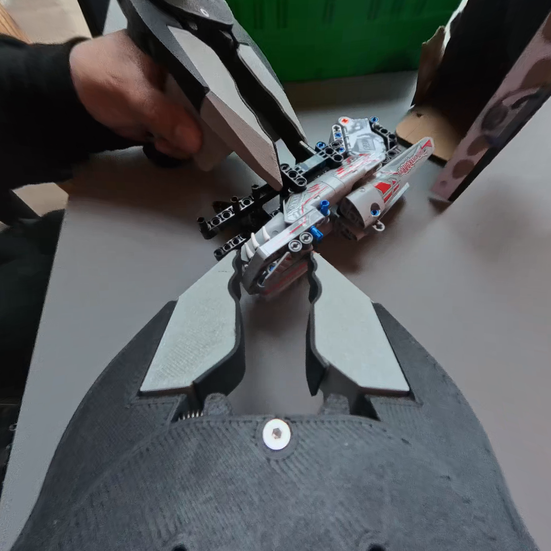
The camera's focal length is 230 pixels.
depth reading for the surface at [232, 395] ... 5.9 inches
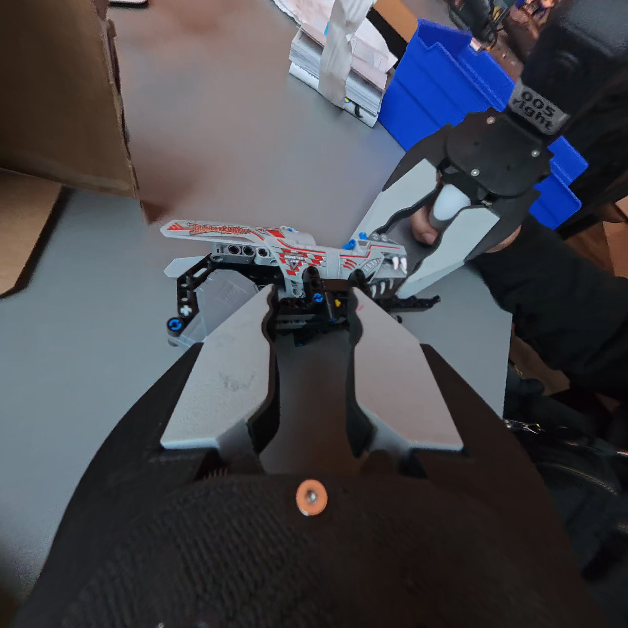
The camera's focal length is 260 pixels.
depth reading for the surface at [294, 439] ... 6.4 inches
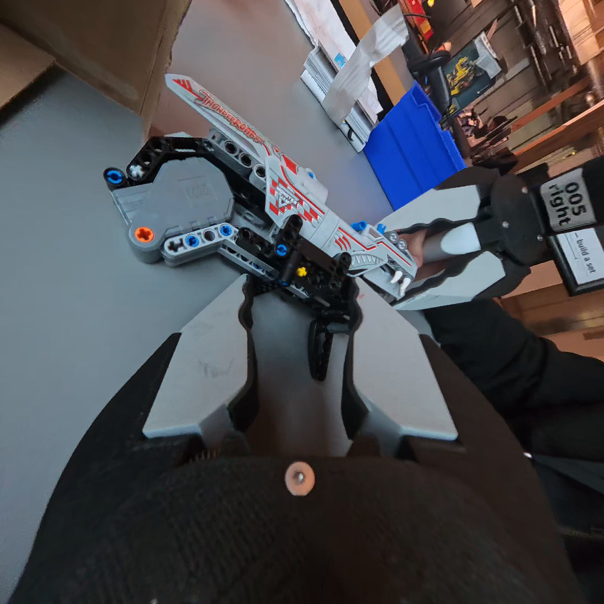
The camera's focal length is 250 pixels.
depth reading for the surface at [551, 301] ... 185.7 inches
